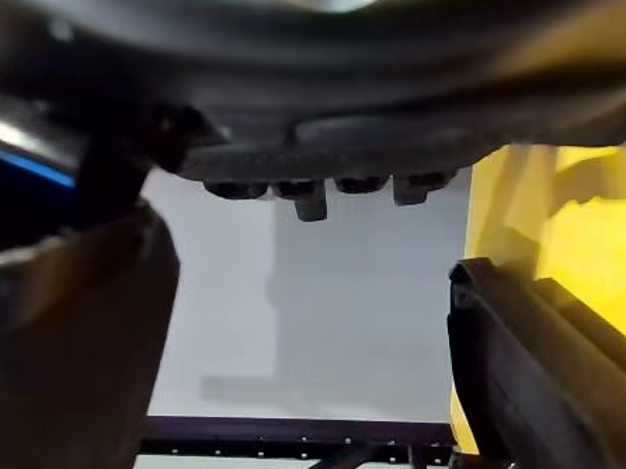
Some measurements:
What depth would a depth sensor at the camera report for point column 511, row 107? Report lengths in millimetres. Tell me briefly.

Approximately 61 millimetres.

So how far away from us is point column 244, row 47 in this picture? Report lengths in millimetres. Tell me briefly.

51 millimetres from the camera.

Can you tell how far point column 493, row 141 is from the camera? Report lengths in millimetres. Answer in a sentence.

It's 67 millimetres away.

Compared with point column 539, row 412, is point column 160, row 309 closer to the camera? True or false?

True

depth of point column 316, row 56
Report lengths in millimetres. Tell me briefly.

53 millimetres from the camera.

